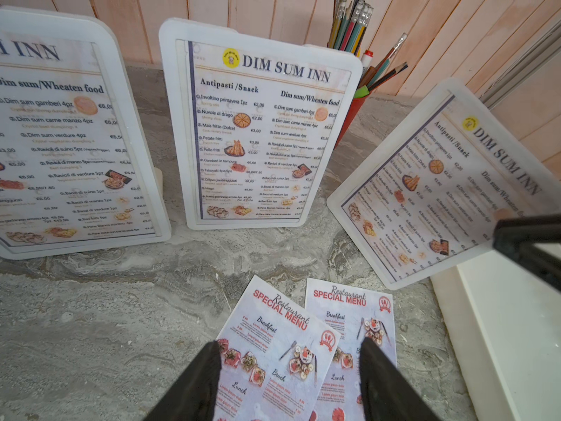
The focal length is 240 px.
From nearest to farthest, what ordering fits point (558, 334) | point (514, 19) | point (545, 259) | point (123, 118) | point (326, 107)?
point (545, 259), point (123, 118), point (326, 107), point (558, 334), point (514, 19)

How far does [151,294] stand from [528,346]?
0.575 m

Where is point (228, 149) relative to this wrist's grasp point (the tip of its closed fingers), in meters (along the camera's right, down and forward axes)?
(-0.057, -0.110, 0.151)

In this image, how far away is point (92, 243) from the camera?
0.920ft

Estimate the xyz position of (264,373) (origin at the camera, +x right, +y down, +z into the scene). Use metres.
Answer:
(-0.018, 0.181, 0.276)

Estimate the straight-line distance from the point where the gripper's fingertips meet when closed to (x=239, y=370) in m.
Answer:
0.221

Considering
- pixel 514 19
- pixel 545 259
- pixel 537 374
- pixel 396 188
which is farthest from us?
pixel 514 19

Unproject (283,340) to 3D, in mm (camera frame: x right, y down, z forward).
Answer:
(5, 153, 294)

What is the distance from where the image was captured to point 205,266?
0.310 metres

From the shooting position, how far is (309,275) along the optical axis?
0.334 metres

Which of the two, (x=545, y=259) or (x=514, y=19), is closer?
(x=545, y=259)

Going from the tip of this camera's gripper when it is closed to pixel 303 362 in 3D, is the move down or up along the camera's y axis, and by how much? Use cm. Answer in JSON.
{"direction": "down", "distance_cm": 12.4}

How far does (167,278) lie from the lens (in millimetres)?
295

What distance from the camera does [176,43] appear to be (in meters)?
0.176

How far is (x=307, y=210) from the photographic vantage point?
0.334 metres

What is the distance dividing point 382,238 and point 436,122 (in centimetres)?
15.2

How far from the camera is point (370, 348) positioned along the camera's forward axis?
0.083 meters

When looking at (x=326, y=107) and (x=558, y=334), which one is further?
(x=558, y=334)

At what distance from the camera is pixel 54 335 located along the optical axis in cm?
25.1

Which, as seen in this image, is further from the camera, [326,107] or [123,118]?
[326,107]

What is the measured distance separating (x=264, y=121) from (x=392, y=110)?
0.423m

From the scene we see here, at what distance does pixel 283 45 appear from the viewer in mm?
188

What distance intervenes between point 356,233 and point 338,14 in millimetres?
273

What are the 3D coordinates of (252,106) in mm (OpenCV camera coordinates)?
(-25, -88, 218)

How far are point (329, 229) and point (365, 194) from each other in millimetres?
78

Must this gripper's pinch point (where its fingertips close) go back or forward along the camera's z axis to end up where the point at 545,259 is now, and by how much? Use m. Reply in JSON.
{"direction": "forward", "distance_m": 0.035}

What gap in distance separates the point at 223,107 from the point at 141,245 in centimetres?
20.0
